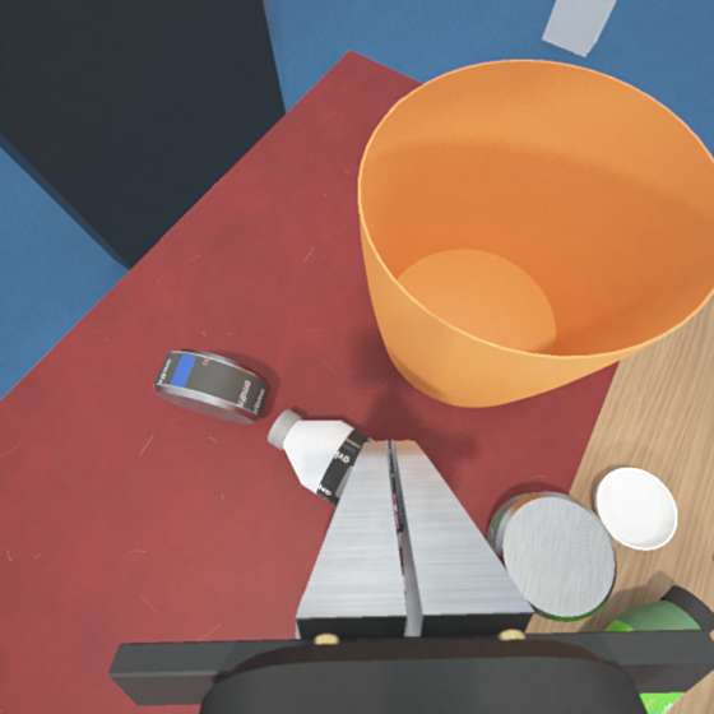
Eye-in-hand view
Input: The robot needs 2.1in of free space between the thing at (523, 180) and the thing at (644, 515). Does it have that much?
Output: Yes.
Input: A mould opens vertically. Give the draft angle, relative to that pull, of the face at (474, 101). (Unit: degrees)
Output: 2 degrees.
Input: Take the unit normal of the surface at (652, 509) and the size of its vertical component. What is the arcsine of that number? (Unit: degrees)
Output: 90 degrees.
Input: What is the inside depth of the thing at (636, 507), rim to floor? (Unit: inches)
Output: 0.4in.
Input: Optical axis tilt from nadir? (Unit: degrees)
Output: 20 degrees.
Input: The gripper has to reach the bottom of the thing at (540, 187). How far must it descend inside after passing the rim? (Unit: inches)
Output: 6.9in.
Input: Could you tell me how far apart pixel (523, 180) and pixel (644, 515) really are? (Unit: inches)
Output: 11.2in.
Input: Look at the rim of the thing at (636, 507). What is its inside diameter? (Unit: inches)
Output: 2.3in.
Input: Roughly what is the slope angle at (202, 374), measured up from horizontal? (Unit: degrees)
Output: 8 degrees.
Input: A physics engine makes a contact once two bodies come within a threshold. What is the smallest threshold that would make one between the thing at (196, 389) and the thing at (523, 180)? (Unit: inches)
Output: 3.9in.
